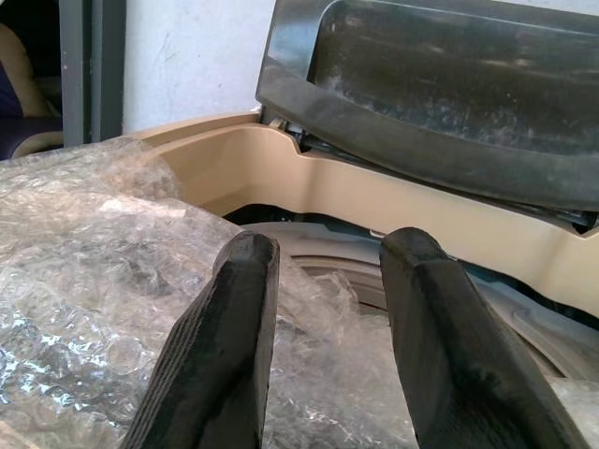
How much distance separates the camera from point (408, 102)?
0.388 metres

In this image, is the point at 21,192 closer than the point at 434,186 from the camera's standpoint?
Yes

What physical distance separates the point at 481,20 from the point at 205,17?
43.3cm

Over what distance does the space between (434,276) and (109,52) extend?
75.3 cm

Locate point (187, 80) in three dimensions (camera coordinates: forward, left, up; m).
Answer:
(0.659, 0.195, 0.242)

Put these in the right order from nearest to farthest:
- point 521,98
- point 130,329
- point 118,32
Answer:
point 130,329 < point 521,98 < point 118,32

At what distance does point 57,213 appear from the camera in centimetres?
16.2

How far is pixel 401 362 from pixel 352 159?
35.0cm

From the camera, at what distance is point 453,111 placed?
378mm

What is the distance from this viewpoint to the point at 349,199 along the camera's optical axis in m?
0.426

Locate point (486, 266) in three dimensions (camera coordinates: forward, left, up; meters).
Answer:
(0.407, -0.200, -0.050)

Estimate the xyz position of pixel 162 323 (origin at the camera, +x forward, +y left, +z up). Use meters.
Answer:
(0.118, 0.043, -0.032)

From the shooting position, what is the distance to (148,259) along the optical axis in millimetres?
129

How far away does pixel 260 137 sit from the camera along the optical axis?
0.411 metres

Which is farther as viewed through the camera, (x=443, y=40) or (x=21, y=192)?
(x=443, y=40)

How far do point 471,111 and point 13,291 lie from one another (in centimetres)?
38.6

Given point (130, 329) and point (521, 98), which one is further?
point (521, 98)

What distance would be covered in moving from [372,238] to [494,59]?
0.709 feet

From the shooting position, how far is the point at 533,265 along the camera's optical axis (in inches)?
15.37

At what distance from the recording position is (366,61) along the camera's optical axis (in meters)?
0.392

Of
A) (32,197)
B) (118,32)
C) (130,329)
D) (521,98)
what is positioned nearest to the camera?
(130,329)

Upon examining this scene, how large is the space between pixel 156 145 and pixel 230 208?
133mm

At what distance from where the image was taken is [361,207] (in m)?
0.424
